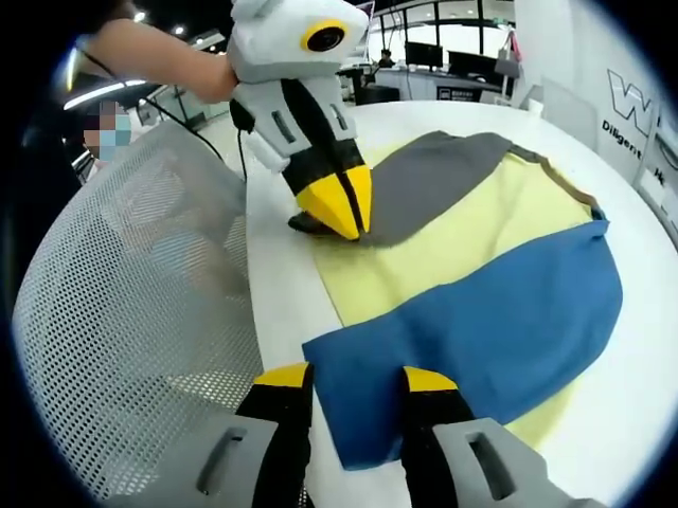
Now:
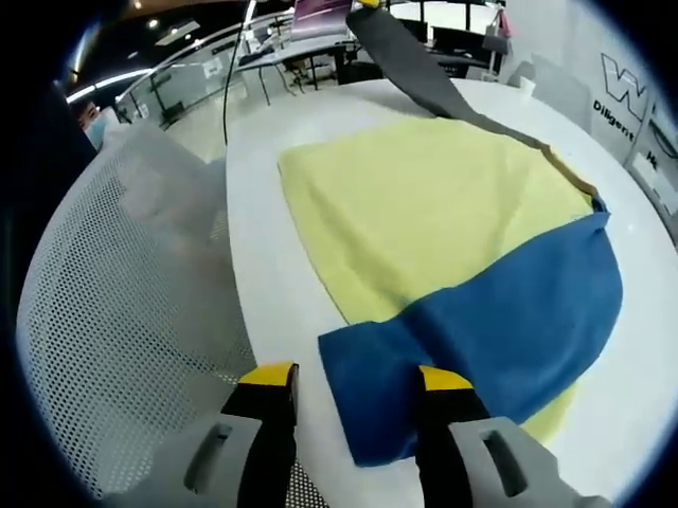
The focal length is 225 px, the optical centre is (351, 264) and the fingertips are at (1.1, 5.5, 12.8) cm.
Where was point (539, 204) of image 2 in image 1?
[536, 212]
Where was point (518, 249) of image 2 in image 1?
[512, 251]
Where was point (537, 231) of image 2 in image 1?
[533, 235]
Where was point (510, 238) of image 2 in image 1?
[505, 242]
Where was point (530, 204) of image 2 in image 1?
[526, 212]
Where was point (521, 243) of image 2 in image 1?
[516, 246]
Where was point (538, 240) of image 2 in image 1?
[533, 244]
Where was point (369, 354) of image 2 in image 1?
[358, 355]
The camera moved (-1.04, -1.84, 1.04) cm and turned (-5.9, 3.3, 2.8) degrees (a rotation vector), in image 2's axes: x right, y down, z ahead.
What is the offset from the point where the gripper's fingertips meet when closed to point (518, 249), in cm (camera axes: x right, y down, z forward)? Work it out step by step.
Same point in image 1: (512, 251)
Lens distortion: significant, but it mostly cancels in the depth
Without the rotation = (512, 251) rotated by (5.9, -3.3, -2.8) degrees = (494, 221)
Parallax in y = 221 - 249 = -28 px
Pixels from centre = 221 - 264 = -43 px
Depth = (focal length * move down - pixels from centre * move ahead) / parallax = (225 * (-1.84) - (-43) * 1.04) / (-28) = (-414 - (-44.72)) / (-28) = -369.28 / (-28) = 13.2 cm
Right of the camera ≈ 12.3 cm
Down from the camera ≈ -1.2 cm
From the fingertips = (right, down, depth) - fingertips = (12.3, -1.2, 13.2) - (1.1, 5.5, 12.8) = (11.2, -6.7, 0.4) cm
If I closed now, would that point be between the fingertips? no
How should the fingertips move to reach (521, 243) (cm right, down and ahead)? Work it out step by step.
Same point in image 1: (516, 246)
Lens distortion: significant, but it mostly cancels in the depth
Without the rotation = (516, 246) rotated by (5.9, -3.3, -2.8) degrees = (498, 216)
Parallax in y = 216 - 243 = -27 px
Pixels from centre = 216 - 264 = -48 px
Depth = (focal length * move down - pixels from centre * move ahead) / parallax = (225 * (-1.84) - (-48) * 1.04) / (-27) = (-414 - (-49.92)) / (-27) = -364.08 / (-27) = 13.5 cm
Right of the camera ≈ 13.0 cm
Down from the camera ≈ -1.6 cm
From the fingertips = (right, down, depth) - fingertips = (13.0, -1.6, 13.5) - (1.1, 5.5, 12.8) = (11.9, -7.1, 0.7) cm
If I closed now, would that point be between the fingertips? no
